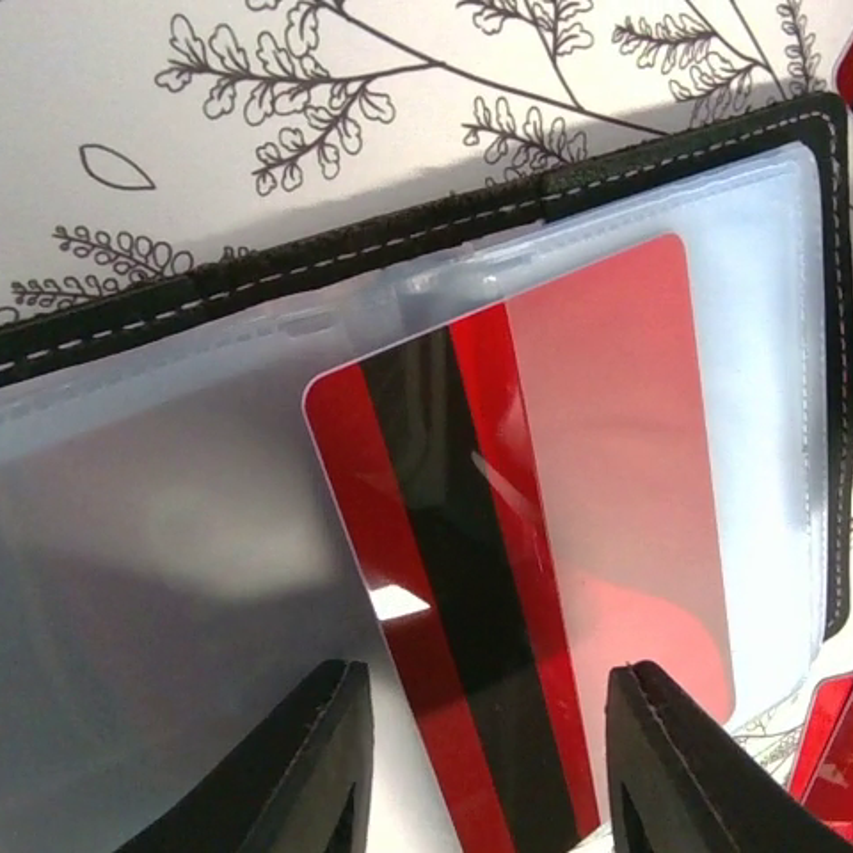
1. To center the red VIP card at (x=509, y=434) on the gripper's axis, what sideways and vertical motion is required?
2 millimetres to the right and 31 millimetres up
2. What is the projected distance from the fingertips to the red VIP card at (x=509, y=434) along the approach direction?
About 12 millimetres
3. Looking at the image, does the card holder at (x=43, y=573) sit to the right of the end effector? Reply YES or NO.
NO
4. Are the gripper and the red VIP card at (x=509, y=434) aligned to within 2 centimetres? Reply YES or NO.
NO
